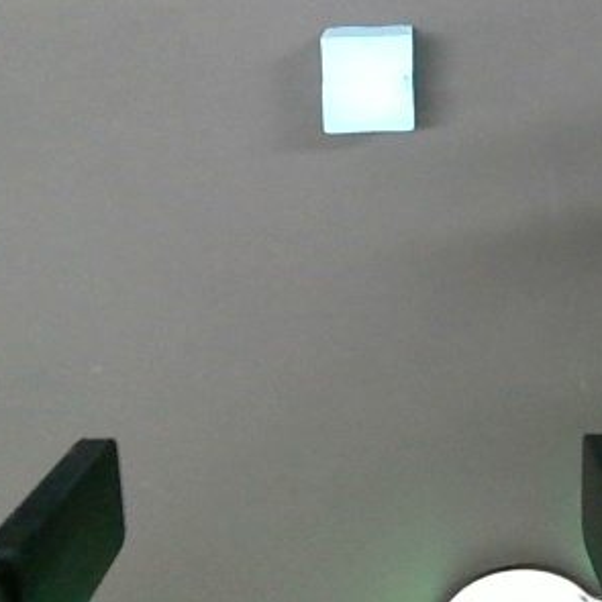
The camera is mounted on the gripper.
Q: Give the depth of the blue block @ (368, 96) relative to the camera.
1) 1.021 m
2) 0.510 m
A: 2) 0.510 m
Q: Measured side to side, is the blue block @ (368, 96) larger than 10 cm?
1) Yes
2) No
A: 2) No
